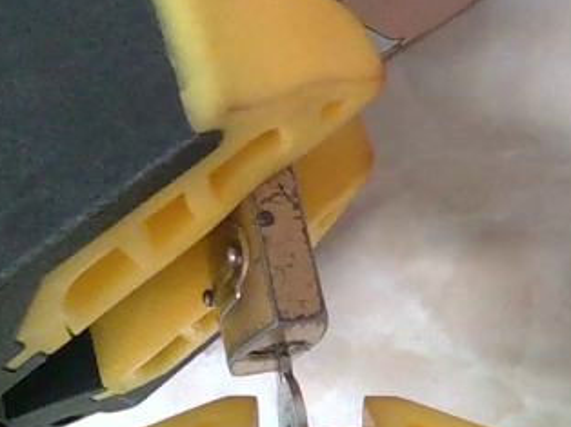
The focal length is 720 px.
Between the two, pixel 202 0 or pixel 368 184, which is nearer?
pixel 202 0

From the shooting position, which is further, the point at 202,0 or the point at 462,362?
the point at 462,362

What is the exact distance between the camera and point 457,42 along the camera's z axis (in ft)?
0.51

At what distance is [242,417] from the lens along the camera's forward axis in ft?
0.28

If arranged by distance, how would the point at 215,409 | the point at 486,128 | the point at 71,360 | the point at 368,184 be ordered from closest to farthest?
the point at 215,409, the point at 71,360, the point at 486,128, the point at 368,184

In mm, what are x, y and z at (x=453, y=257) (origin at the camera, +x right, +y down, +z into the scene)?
(34, 9, 143)

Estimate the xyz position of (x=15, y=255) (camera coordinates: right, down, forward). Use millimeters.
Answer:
(-28, 4, 77)

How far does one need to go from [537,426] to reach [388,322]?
0.04 meters

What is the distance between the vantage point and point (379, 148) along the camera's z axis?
0.17 meters

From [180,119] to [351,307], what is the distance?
89 millimetres

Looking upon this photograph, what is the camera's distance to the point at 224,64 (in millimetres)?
84

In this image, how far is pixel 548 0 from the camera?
5.51 inches

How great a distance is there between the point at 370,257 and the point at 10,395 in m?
0.08

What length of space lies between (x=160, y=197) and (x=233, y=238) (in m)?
0.02

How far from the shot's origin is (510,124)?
0.458 ft

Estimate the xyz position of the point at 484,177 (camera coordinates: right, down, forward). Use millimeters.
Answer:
(40, -7, 141)

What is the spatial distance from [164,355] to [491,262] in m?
0.06

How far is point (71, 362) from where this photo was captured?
0.12 meters

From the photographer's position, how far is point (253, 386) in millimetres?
178

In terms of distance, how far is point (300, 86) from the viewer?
9.0cm

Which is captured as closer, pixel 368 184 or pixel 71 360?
pixel 71 360

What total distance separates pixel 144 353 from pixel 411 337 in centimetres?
5.6

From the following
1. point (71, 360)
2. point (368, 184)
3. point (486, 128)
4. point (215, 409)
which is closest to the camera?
point (215, 409)
